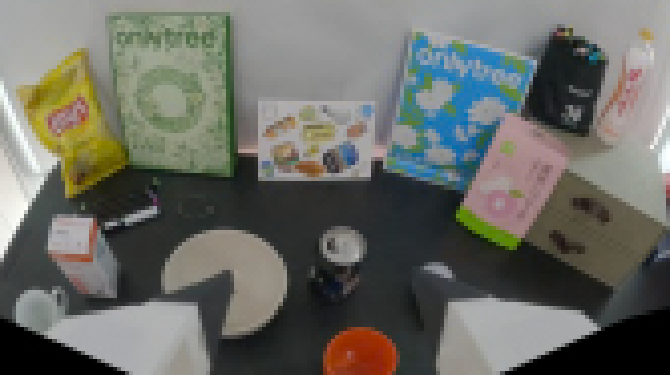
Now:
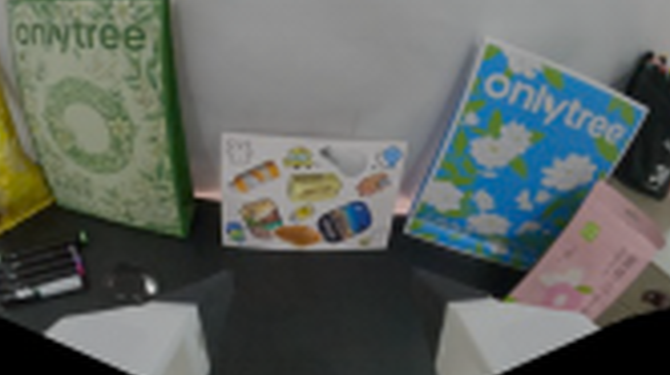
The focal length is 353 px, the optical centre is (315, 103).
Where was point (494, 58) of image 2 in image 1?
[419, 39]
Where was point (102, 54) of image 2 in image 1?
[186, 50]
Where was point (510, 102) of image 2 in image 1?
[434, 66]
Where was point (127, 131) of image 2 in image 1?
[199, 98]
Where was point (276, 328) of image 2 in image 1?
[298, 226]
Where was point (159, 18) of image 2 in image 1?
[224, 27]
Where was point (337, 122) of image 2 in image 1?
[330, 89]
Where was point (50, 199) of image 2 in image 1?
[125, 162]
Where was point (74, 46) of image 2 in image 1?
[165, 46]
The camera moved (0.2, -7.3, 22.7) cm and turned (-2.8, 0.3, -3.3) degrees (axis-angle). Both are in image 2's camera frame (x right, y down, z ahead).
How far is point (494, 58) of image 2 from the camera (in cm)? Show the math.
Same point in image 1: (419, 39)
Lens distortion: too large to triangulate
Estimated depth ≈ 29.3 cm
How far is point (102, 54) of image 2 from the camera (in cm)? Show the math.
Same point in image 1: (186, 50)
Lens distortion: too large to triangulate
Estimated depth ≈ 28.4 cm
